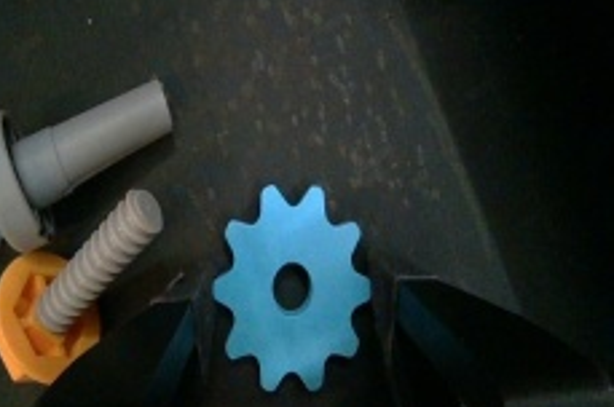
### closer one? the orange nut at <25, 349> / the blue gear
the orange nut

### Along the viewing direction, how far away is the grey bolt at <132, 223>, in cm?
10.7 cm

